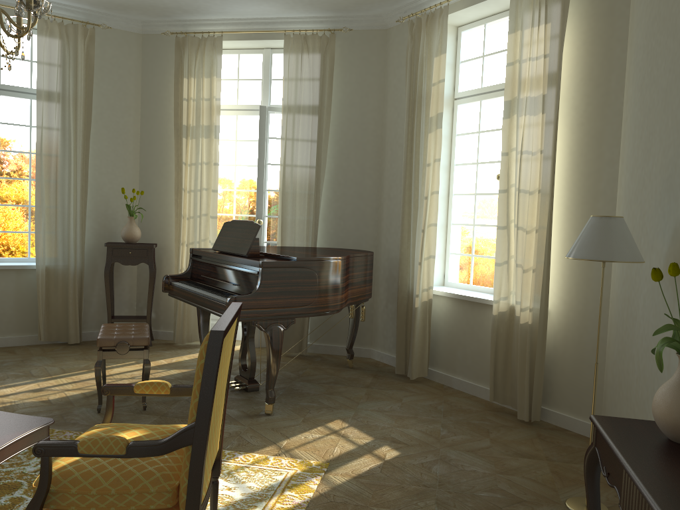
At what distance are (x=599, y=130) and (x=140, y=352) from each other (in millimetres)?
3674

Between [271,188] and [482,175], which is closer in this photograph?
[482,175]

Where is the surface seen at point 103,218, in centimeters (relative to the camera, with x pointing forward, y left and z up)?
(663, 266, 41)

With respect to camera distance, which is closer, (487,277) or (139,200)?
(487,277)

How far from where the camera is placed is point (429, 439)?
4027 mm

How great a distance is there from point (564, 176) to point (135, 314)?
16.2 feet

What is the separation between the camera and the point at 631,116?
3805 millimetres

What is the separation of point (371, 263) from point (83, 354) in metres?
3.08

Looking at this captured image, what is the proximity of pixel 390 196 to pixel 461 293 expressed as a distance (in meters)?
1.35

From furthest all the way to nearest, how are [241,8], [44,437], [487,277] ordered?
[241,8] > [487,277] > [44,437]

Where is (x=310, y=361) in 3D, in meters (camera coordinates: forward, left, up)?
(6.09, 0.31, -1.10)

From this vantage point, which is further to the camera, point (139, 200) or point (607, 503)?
point (139, 200)

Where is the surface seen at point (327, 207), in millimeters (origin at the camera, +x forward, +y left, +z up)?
(6392, 133, 515)

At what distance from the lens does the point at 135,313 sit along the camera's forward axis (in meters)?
6.90

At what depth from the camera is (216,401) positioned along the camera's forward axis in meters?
2.24

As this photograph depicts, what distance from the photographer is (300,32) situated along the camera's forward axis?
244 inches

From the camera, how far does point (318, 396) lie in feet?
16.1

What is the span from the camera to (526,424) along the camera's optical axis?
14.6 feet

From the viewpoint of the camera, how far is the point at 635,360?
11.3 feet

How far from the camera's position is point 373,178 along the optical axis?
20.6ft

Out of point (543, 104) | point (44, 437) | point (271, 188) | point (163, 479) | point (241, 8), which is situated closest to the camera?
point (163, 479)

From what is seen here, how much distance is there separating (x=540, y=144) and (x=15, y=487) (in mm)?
3980

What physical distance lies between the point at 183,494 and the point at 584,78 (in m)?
3.84
